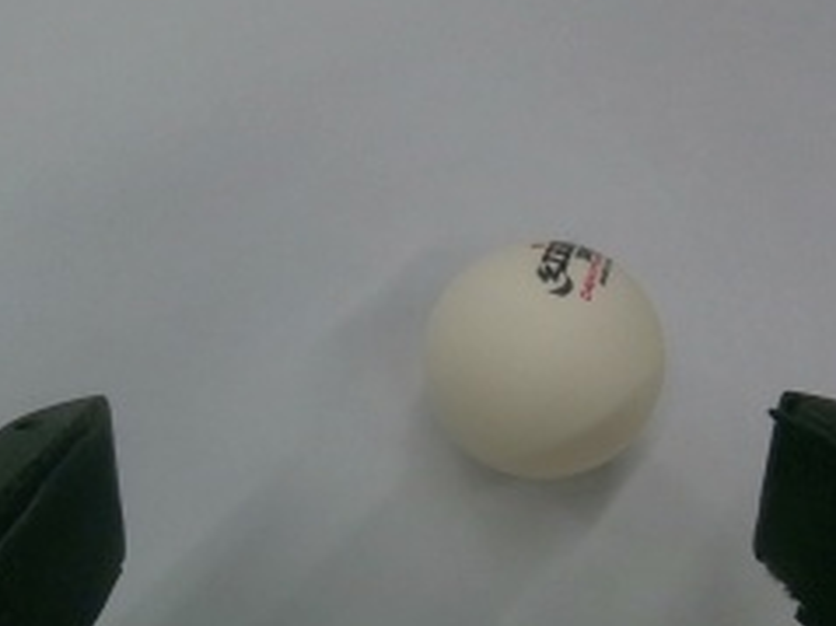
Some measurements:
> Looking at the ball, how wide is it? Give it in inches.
Around 1.5 inches
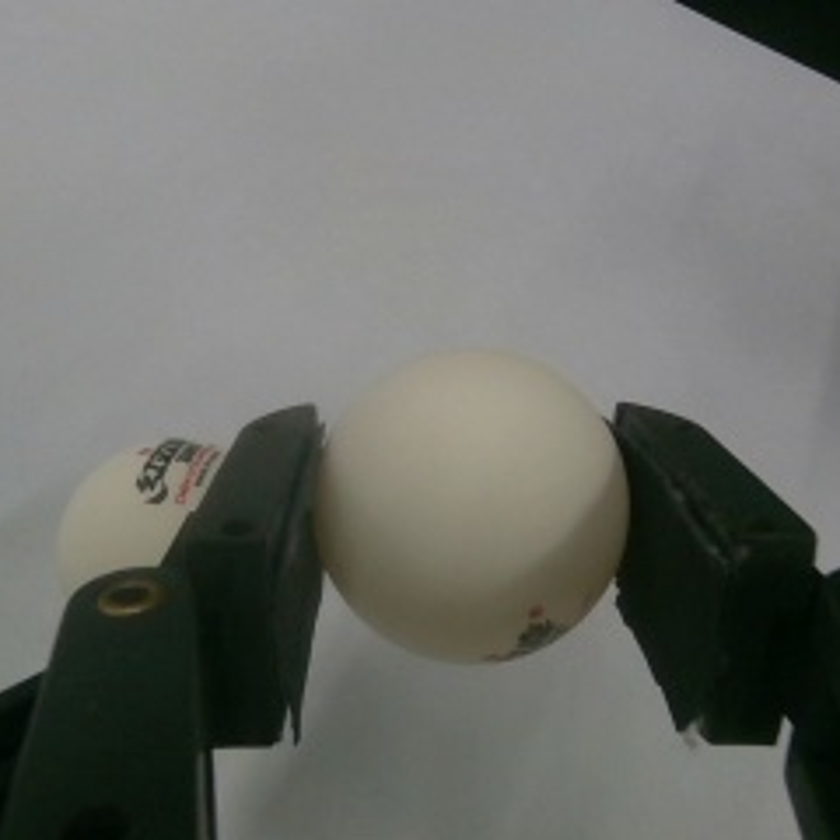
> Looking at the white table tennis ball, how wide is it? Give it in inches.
Around 1.3 inches
